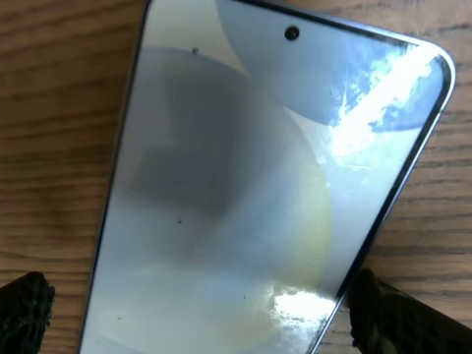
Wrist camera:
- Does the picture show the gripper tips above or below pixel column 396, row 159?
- The gripper tips appear below pixel column 396, row 159 in the picture.
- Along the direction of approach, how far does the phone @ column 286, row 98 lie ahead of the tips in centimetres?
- Around 1 centimetre forward.
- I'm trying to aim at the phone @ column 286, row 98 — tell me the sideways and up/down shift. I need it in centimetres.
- That's 2 centimetres to the right and 5 centimetres up.
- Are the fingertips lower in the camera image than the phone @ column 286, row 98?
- Yes.
